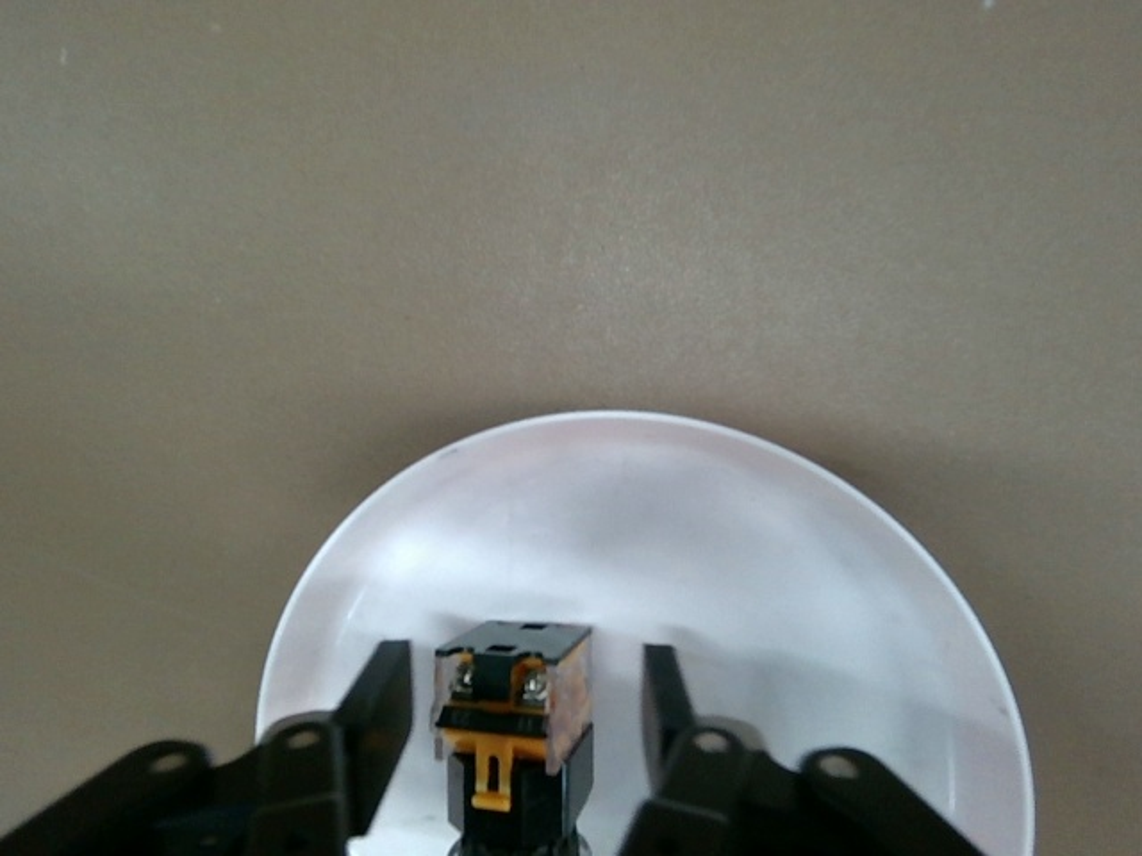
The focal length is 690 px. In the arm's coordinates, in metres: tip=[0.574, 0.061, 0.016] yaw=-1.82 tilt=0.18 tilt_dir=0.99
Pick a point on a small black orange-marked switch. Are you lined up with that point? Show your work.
Small black orange-marked switch: pixel (514, 714)
Going straight down, the gripper lands at: (530, 682)
Offset right in the picture ≈ 0.001 m
Offset up in the picture ≈ 0.001 m
Picture right, in the arm's axes = (cos(yaw), sin(yaw)) = (cos(-1.82), sin(-1.82)) = (-0.247, -0.969)
Picture up, in the arm's axes = (-sin(yaw), cos(yaw)) = (0.969, -0.247)
Move = offset right × picture right + offset up × picture up = 0.001 × (-0.247, -0.969) + 0.001 × (0.969, -0.247) = (0.001, -0.001) m
Goal = tip + move = (0.574, 0.061) + (0.001, -0.001) = (0.575, 0.060) m
Distance to move = √(0.001² + (-0.001)²) = 0.001 m
Lined up (within 0.02 m)? 0.001 < 0.02, so yes
